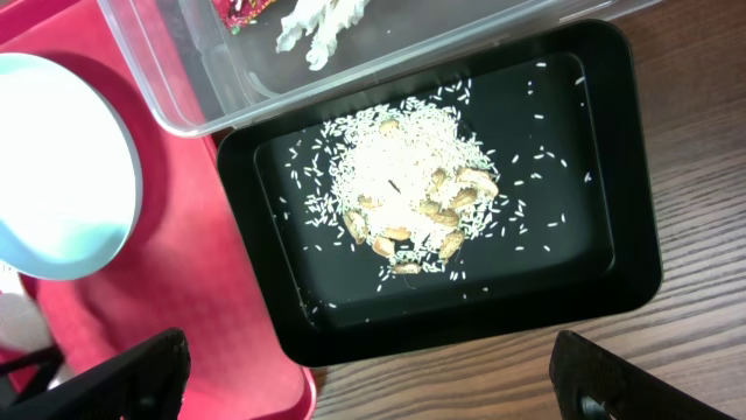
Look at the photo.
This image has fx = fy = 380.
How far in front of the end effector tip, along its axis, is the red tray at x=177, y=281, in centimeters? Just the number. 20.2
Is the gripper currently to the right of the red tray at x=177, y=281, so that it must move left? yes
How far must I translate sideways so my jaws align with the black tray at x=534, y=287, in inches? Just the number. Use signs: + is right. +4.9
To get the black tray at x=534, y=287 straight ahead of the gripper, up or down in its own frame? down
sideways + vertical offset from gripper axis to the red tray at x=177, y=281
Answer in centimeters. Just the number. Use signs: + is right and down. [-17.0, +12.4]
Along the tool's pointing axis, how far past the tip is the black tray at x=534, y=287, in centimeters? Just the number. 16.7
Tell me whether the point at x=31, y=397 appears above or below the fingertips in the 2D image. below
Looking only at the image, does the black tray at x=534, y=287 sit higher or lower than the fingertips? higher
